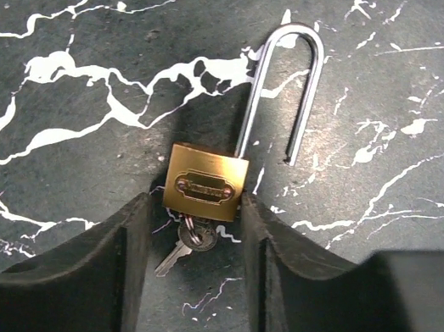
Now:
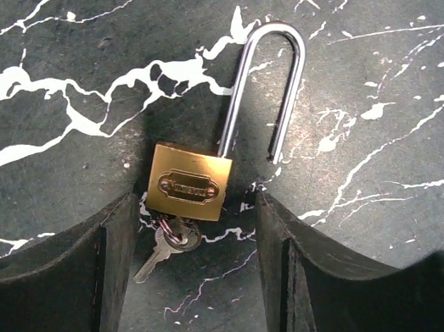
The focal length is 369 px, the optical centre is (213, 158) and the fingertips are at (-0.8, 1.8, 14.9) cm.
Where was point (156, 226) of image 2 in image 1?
[182, 221]
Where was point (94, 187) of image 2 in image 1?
[126, 177]
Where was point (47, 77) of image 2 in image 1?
[92, 64]
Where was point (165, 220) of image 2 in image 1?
[189, 217]
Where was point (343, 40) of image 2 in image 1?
[391, 52]
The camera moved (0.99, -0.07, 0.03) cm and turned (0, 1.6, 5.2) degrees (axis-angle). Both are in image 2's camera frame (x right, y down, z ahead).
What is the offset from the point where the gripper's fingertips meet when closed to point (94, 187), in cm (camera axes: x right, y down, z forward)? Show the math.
In image 1: (126, 177)
Lens distortion: small
With the camera's turn undone = (126, 177) rotated by (0, -1.6, -5.2) degrees = (117, 185)
Parallax in x = 117 - 94 = 23 px
Pixels from centre = 117 - 213 = -96 px
Depth = (focal length * move right - pixels from centre * move ahead) / parallax = (369 * 0.99 - (-96) * 0.03) / 23 = (365.31 - (-2.88)) / 23 = 368.19 / 23 = 16.0 cm
Right of the camera = (x - centre x) * depth / focal length = (94 - 213) * 16.0 / 369 = -5.2 cm
Down from the camera = (y - centre y) * depth / focal length = (187 - 158) * 16.0 / 369 = 1.3 cm
Offset = (right, down, depth) - fingertips = (-5.2, 1.3, 16.0) - (-0.8, 1.8, 14.9) = (-4.4, -0.5, 1.1) cm
If I closed now, would that point be between the fingertips? maybe
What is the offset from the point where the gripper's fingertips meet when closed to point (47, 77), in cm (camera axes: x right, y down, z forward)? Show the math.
In image 1: (92, 64)
Lens distortion: small
With the camera's turn undone = (92, 64) rotated by (0, -1.6, -5.2) degrees = (72, 75)
Parallax in x = 72 - 47 = 25 px
Pixels from centre = 72 - 213 = -141 px
Depth = (focal length * move right - pixels from centre * move ahead) / parallax = (369 * 0.99 - (-141) * 0.03) / 25 = (365.31 - (-4.23)) / 25 = 369.54 / 25 = 14.8 cm
Right of the camera = (x - centre x) * depth / focal length = (47 - 213) * 14.8 / 369 = -6.7 cm
Down from the camera = (y - centre y) * depth / focal length = (77 - 158) * 14.8 / 369 = -3.2 cm
Offset = (right, down, depth) - fingertips = (-6.7, -3.2, 14.8) - (-0.8, 1.8, 14.9) = (-5.9, -5.0, -0.1) cm
If I closed now, would that point be between the fingertips? no
